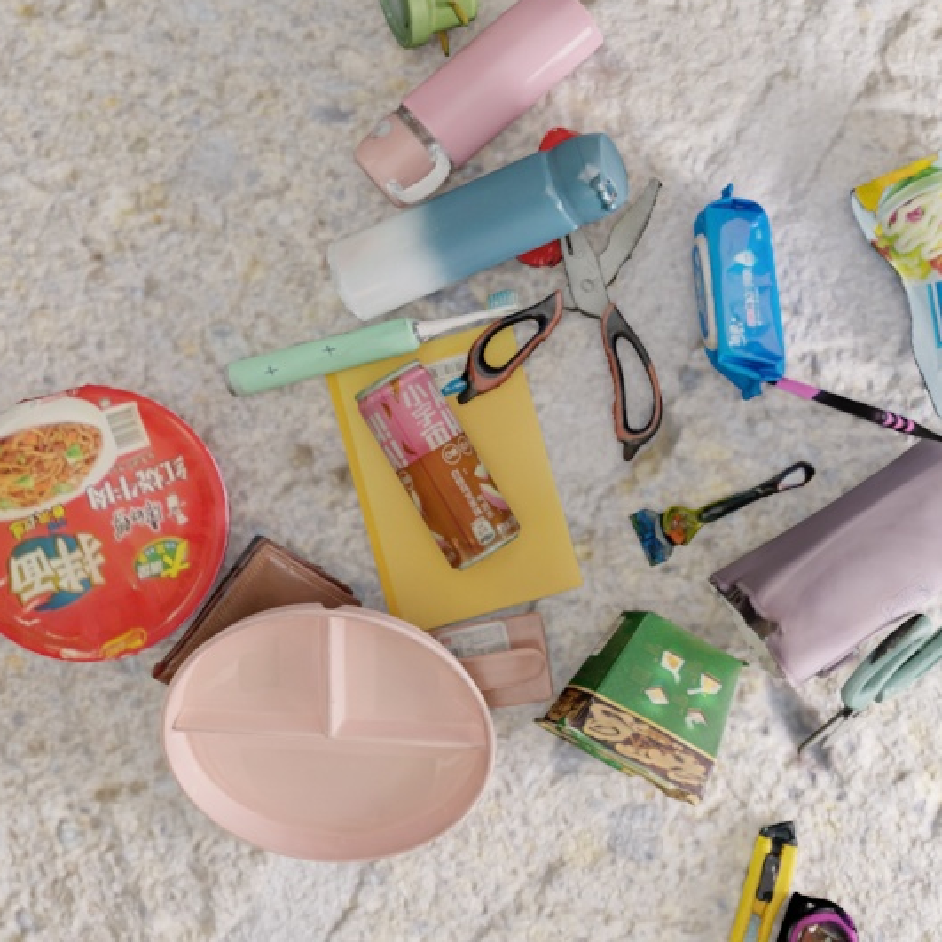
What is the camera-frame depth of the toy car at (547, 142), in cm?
121.3
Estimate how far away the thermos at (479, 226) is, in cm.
116.2
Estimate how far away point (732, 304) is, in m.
1.16
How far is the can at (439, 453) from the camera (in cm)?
116.7
